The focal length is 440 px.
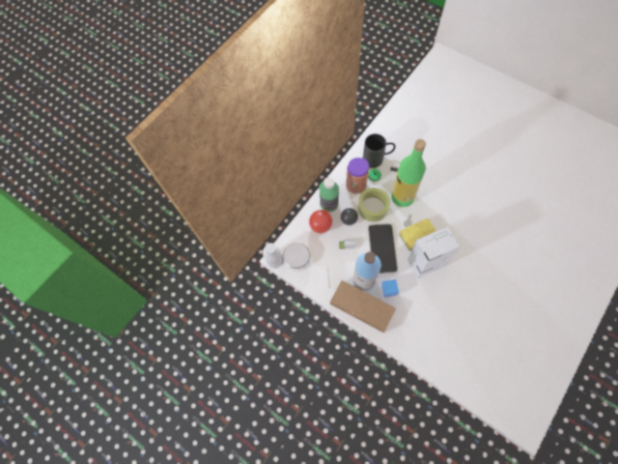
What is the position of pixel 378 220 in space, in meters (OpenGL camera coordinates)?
(0.220, 0.035, -1.388)

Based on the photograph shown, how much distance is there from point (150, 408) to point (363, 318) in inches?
51.95

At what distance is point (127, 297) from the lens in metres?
2.049

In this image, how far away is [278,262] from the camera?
1307mm

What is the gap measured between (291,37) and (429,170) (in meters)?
0.643

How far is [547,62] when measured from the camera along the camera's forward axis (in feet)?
4.815

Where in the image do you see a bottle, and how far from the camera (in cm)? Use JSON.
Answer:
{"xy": [366, 271], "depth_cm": 116.6}

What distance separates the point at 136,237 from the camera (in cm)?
237.1

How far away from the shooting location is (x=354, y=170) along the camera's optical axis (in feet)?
4.360

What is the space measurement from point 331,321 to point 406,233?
935mm

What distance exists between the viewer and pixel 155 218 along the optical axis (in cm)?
241.0

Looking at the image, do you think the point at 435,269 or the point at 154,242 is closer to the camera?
the point at 435,269

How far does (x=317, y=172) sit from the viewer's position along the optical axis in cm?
242.4

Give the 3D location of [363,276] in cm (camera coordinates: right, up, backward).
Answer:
(14.9, -12.2, -118.8)

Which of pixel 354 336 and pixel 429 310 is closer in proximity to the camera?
pixel 429 310

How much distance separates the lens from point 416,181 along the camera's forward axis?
1.256 m

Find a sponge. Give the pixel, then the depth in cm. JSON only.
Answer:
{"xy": [416, 232], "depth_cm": 134.0}

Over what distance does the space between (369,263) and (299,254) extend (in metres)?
0.262

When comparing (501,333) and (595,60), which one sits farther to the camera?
(595,60)

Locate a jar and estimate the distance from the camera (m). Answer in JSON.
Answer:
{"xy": [356, 175], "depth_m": 1.326}
